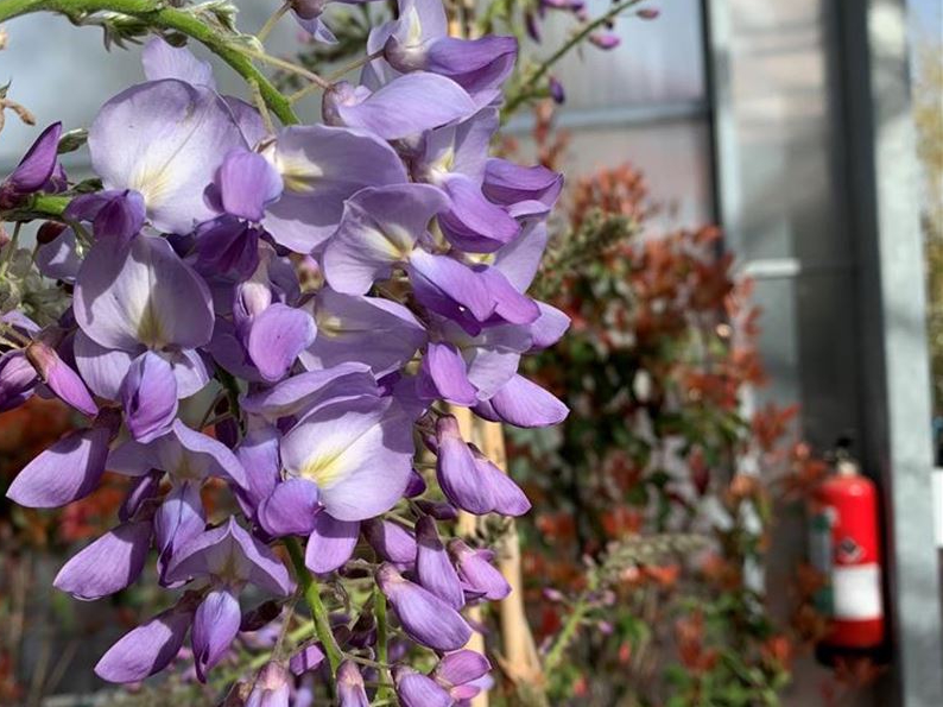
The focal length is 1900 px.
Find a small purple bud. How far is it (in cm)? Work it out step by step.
Location: (423, 612)
Endpoints: (377, 572), (461, 645)
Size in pixels = sqrt((461 - 377)^2 + (645 - 572)^2) = 111 px
Actual size ≈ 1.9 cm
Depth = focal length * actual size / size in pixels = 1900 * 1.9 / 111 = 32.5 cm
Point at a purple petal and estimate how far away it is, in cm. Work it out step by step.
Location: (164, 149)
Endpoints: (138, 86), (194, 227)
Size in pixels = sqrt((194 - 138)^2 + (227 - 86)^2) = 152 px
Actual size ≈ 2.4 cm
Depth = focal length * actual size / size in pixels = 1900 * 2.4 / 152 = 30.0 cm
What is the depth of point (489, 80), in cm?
30.5
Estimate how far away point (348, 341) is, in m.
0.299
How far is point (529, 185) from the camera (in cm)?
30.7
